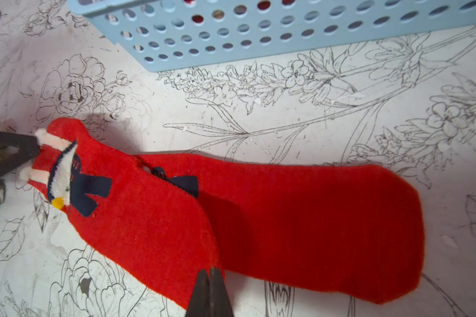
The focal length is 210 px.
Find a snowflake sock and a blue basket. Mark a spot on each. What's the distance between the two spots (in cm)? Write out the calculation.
Snowflake sock: at (314, 227), depth ~ 14.2 cm
Blue basket: at (179, 25), depth ~ 15.2 cm
Gap in the image plane ~ 16.5 cm
Depth gap = 15.2 - 14.2 = 1.0 cm
Distance = sqrt(gap in the image plane**2 + depth gap**2) = sqrt(16.5**2 + 1.0**2) = 16.5 cm
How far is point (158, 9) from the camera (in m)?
0.14
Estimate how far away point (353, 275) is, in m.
0.13
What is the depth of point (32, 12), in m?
0.31
